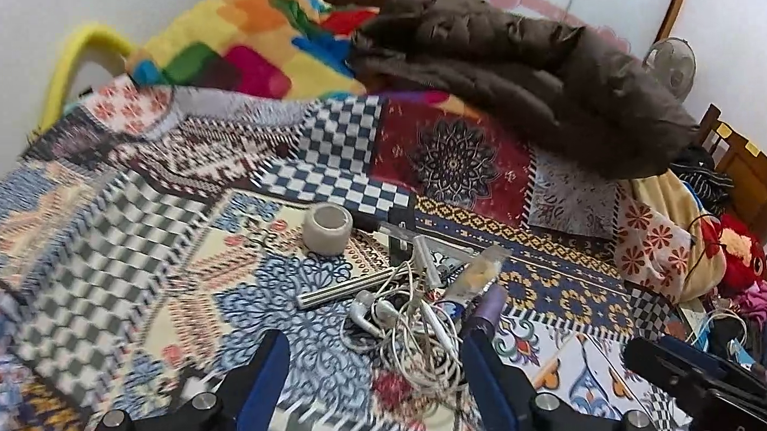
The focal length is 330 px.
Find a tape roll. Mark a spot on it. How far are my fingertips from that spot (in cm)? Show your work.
Where the fingertips would meet: pixel (375, 338), depth ~ 13.1 cm
Tape roll: pixel (327, 229), depth ~ 26.2 cm
Ahead = object depth - fingertip depth = 26.2 - 13.1 = 13.1 cm
Right of the fingertips ~ -3.9 cm
Down from the fingertips ~ -5.3 cm
Total distance = sqrt(ahead**2 + right**2 + down**2) = sqrt(13.1**2 + (-3.9)**2 + (-5.3)**2) = 14.7 cm
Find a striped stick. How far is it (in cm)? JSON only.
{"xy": [340, 293], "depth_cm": 23.7}
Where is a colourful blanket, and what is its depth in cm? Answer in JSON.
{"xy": [246, 48], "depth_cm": 45.0}
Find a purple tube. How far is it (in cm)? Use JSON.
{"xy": [486, 310], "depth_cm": 23.4}
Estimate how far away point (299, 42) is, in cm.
49.2
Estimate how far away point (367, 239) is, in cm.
28.1
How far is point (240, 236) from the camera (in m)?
0.26
